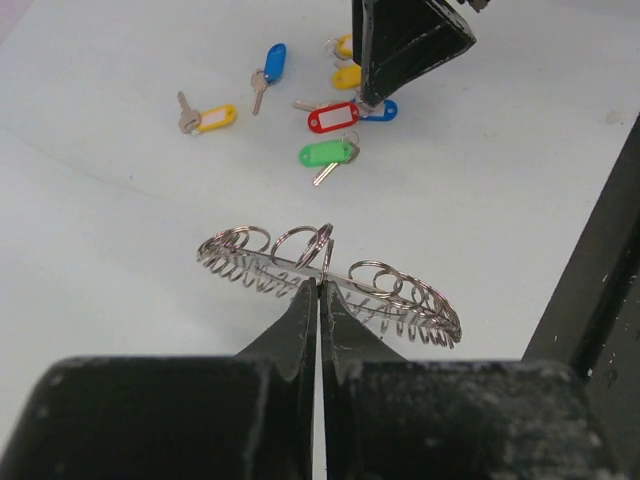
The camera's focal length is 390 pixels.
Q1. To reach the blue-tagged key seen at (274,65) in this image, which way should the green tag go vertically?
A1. Up

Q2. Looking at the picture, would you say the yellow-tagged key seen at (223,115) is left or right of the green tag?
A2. Left

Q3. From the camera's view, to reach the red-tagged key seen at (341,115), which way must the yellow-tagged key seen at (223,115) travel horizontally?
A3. Right

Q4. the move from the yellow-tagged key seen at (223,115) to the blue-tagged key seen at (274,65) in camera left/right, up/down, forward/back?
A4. 5.1 cm to the right; 5.1 cm up; 0.1 cm forward

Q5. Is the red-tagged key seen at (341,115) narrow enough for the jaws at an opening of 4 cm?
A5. Yes

